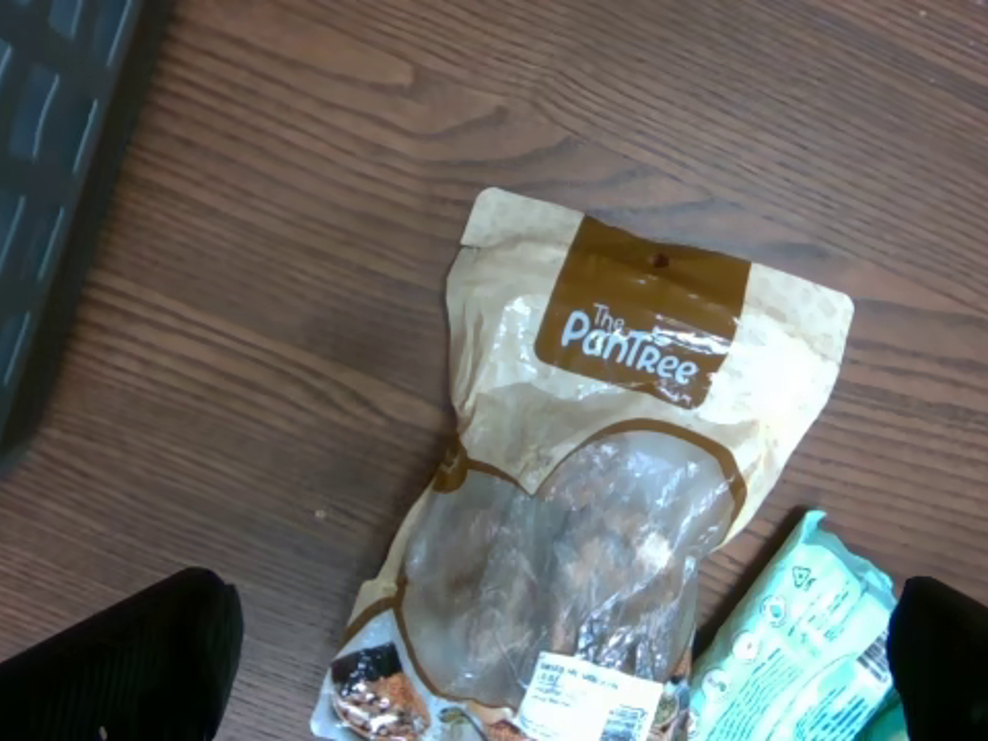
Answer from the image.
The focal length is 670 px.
Tell me the up/down offset of the white barcode label seen at (867, 659) relative to the end effector's line of sight in the wrist image. Report lengths in centimetres. A rough figure will do. Digits only. Use signs: + is up. -15
Tell me the up/down offset of the teal packet seen at (789, 676) relative to the end effector's line of sight in the wrist image. Report lengths in centimetres. A rough figure will do. Digits only. Positive means up. -16
What direction, left or right, puts the gripper in line with the bag seen at (647, 353)? right
Along the approach direction, how far must the gripper still advance to reach the teal packet seen at (789, 676)? Report lengths in centimetres. A rough figure will do. Digits only. 12
